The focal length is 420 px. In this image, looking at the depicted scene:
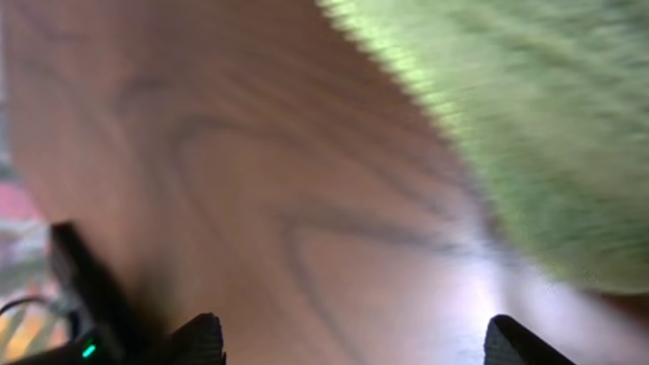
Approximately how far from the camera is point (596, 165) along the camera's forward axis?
93 millimetres

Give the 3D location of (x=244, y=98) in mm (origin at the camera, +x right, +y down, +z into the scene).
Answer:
(-37, -40, 202)

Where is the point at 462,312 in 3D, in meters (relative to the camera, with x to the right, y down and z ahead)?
(0.043, 0.040, 0.126)

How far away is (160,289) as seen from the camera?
300 mm

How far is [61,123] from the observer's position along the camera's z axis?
45.4 centimetres

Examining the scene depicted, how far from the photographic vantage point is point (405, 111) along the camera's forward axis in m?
0.135

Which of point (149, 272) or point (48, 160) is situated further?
point (48, 160)

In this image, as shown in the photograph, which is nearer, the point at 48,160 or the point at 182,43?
the point at 182,43

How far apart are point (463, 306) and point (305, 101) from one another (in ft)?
0.321

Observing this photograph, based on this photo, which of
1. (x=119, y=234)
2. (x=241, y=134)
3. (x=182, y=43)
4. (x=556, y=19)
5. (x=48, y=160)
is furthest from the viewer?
(x=48, y=160)

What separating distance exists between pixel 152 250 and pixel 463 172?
0.817ft

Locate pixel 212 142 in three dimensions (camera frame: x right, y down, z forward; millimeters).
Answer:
(-59, -21, 227)

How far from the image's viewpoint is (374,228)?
0.490 ft

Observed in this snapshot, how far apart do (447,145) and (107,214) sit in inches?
13.15

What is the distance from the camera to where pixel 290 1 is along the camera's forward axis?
0.171 m

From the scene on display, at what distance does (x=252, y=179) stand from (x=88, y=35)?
256 mm

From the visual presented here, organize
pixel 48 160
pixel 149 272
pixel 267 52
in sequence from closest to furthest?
pixel 267 52 → pixel 149 272 → pixel 48 160

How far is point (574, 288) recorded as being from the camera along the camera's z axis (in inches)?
3.98

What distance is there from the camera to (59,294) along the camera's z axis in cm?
41.9

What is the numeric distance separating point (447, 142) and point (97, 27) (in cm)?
32.6

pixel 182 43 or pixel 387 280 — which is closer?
pixel 387 280

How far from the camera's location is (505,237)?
4.48 inches

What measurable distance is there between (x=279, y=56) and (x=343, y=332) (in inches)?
4.62
